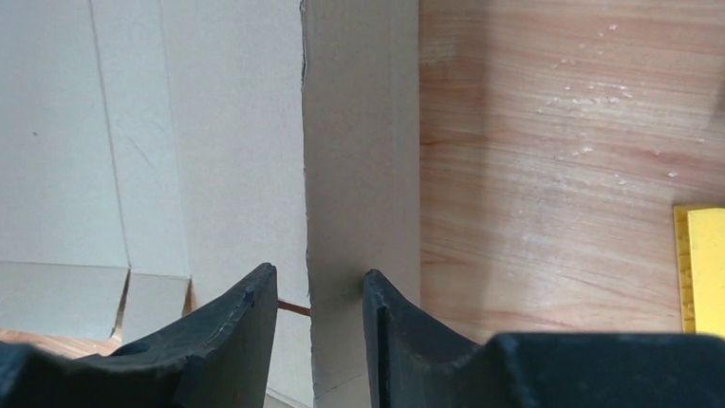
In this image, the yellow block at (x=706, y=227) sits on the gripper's right.
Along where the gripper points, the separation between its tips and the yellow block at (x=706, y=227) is 0.028 metres.
